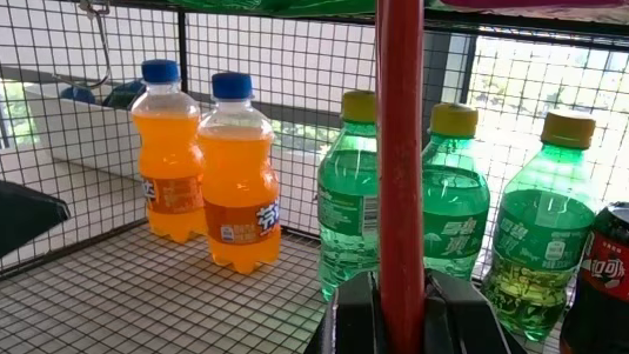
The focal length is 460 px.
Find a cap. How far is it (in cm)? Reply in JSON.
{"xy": [569, 128], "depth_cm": 28.4}
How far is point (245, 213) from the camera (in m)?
0.371
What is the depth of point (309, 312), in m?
0.359
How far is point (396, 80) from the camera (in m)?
0.071
